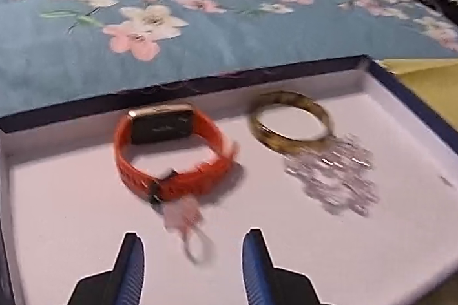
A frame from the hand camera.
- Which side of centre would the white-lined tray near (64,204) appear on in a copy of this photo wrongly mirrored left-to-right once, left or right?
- Right.
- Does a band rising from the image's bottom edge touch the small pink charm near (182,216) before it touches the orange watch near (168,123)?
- Yes.
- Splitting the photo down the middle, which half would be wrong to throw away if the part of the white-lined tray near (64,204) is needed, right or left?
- Left.
